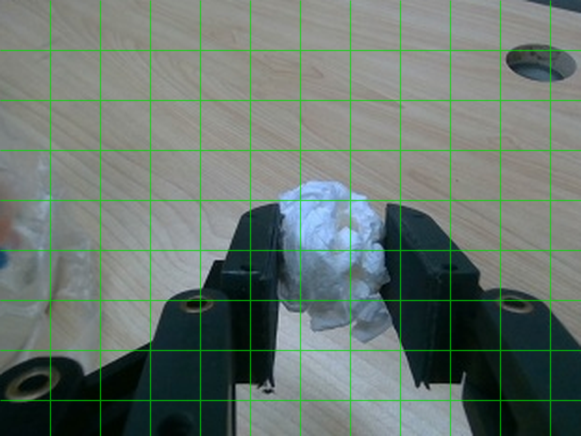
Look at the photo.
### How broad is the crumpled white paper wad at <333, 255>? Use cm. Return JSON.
{"result_cm": 2.3}

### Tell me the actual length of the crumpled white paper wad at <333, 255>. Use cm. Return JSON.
{"result_cm": 3.7}

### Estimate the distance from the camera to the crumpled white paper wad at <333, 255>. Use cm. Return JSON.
{"result_cm": 9.1}

